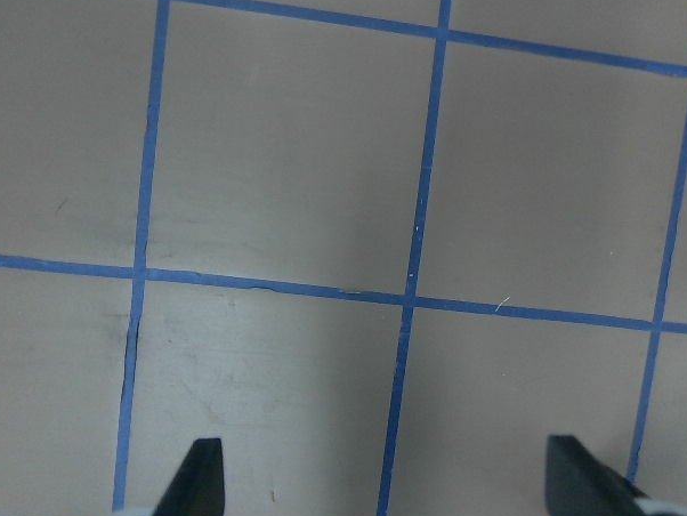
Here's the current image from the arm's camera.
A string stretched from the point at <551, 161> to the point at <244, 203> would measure 0.281m.
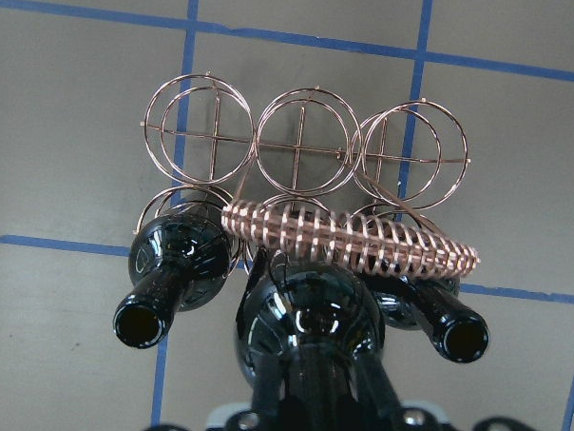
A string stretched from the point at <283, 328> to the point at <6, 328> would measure 0.441m.
